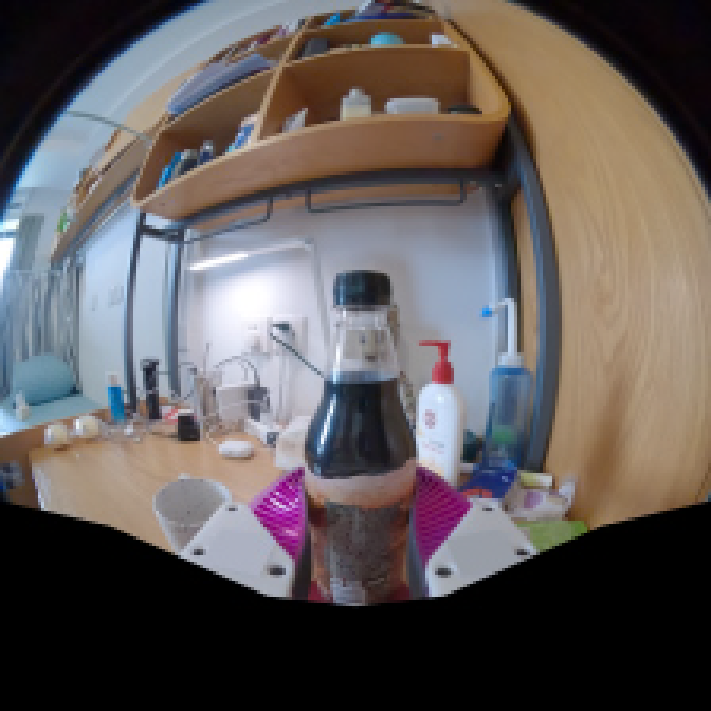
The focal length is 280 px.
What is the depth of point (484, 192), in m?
0.497
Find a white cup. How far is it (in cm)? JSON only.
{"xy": [185, 506], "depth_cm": 20.8}
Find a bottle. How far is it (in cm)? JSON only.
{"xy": [360, 449], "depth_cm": 9.3}
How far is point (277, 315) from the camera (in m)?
0.640
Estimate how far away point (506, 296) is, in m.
0.476
